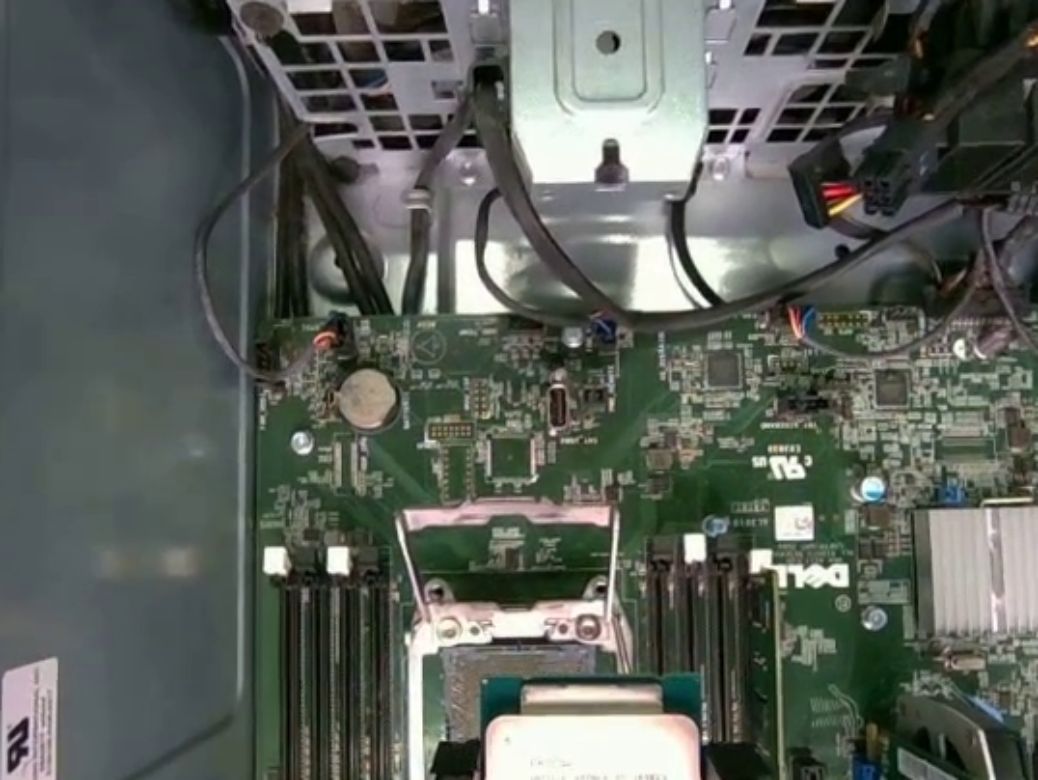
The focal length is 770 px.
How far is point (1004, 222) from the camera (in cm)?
25.9
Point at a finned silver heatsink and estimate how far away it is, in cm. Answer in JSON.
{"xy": [990, 564], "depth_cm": 25.0}
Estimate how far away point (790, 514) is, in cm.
26.2
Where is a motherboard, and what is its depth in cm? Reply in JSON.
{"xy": [882, 555], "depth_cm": 25.9}
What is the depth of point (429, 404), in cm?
26.5
